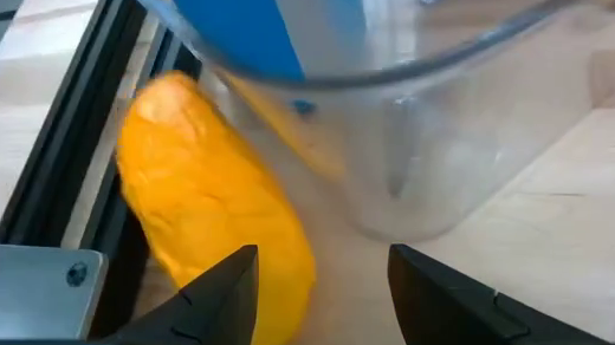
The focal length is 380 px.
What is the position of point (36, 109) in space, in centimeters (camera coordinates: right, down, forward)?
(-17.6, -4.1, 24.1)

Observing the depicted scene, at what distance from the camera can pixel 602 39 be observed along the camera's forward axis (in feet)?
0.52

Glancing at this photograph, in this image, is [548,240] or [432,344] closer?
[432,344]

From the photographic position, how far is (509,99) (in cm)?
15.7

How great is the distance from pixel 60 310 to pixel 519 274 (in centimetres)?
16.6

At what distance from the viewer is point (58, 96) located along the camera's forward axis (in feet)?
0.67

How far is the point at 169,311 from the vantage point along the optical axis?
0.212 ft

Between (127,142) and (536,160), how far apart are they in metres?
0.15

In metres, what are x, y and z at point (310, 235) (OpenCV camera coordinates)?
(0.001, 0.026, 0.154)

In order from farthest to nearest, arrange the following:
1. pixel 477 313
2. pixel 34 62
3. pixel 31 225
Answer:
pixel 34 62
pixel 31 225
pixel 477 313

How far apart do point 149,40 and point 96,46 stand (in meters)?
0.03

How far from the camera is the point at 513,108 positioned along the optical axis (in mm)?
156

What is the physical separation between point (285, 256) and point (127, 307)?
86mm

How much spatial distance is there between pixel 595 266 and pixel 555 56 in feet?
0.28

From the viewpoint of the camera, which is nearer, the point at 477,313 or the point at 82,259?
the point at 477,313

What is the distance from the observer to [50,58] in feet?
0.85

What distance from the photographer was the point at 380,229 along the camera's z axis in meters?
0.15

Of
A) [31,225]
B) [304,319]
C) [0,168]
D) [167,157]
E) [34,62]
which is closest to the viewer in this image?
[167,157]

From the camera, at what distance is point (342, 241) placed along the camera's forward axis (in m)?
0.15

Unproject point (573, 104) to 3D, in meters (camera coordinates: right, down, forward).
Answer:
(0.101, -0.026, 0.150)

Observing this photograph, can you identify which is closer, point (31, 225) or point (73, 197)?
point (31, 225)

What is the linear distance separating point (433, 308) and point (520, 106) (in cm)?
11.0

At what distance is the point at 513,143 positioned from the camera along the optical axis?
0.491ft
